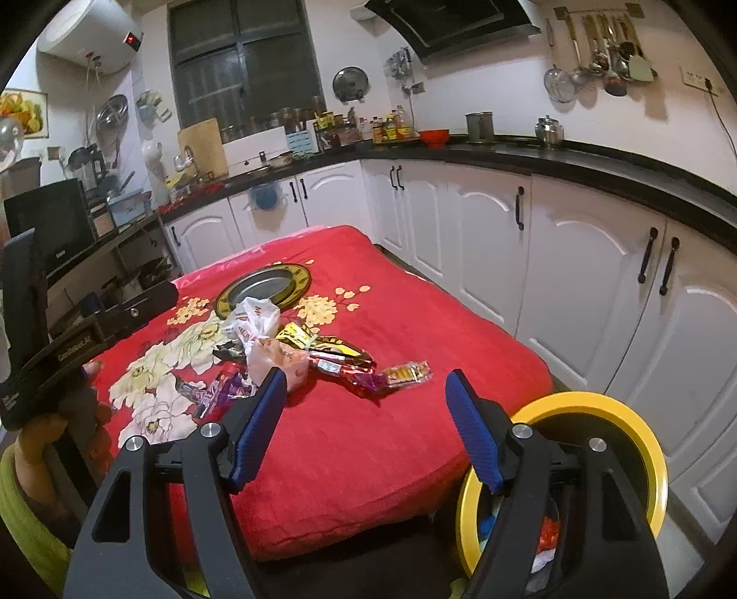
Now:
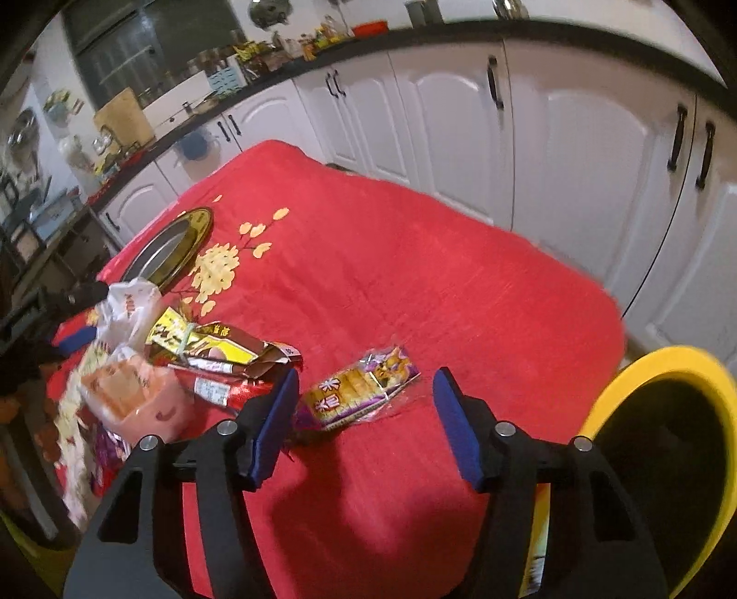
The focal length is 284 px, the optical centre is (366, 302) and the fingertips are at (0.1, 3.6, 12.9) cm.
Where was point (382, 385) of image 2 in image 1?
[415, 375]
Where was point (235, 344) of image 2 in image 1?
[348, 347]
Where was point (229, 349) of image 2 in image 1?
[345, 348]
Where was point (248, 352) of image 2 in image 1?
[356, 351]
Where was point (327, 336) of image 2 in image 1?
[389, 353]
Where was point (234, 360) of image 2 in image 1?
[349, 354]
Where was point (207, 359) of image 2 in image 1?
[327, 352]
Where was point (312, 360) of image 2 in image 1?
[380, 362]
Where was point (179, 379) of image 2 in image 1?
[308, 358]
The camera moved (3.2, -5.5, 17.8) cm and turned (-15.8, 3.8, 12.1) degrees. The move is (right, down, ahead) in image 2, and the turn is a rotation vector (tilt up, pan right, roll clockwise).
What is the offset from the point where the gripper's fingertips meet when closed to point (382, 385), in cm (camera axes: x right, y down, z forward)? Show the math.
In image 1: (415, 375)
Lens distortion: small
With the camera's turn undone = (415, 375) rotated by (15.8, -3.8, -12.1) degrees = (400, 286)
Parallax in y = 286 − 385 = -99 px
Pixels from centre = 286 − 302 = -16 px
Depth = (focal length × move down − pixels from centre × move ahead) / parallax = (284 × (-5.5) − (-16) × 17.8) / (-99) = (-1562 − (-284.8)) / (-99) = -1277.2 / (-99) = 12.9 cm
Right of the camera = (x − centre x) × depth / focal length = (382 − 366) × 12.9 / 284 = 0.7 cm
Down from the camera = (y − centre y) × depth / focal length = (385 − 302) × 12.9 / 284 = 3.8 cm
From the fingertips = (right, down, depth) − fingertips = (0.7, 3.8, 12.9) − (0.1, 3.6, 12.9) = (0.6, 0.2, 0.0) cm
Is that point where the fingertips would close? yes
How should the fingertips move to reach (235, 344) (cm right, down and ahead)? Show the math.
In image 1: (348, 347)
Lens distortion: too large to triangulate
Estimated depth ≈ 14.8 cm
Right of the camera ≈ -7.5 cm
Down from the camera ≈ 2.4 cm
From the fingertips = (right, down, depth) − fingertips = (-7.5, 2.4, 14.8) − (0.1, 3.6, 12.9) = (-7.6, -1.2, 1.9) cm
Is that point where the fingertips would close? no
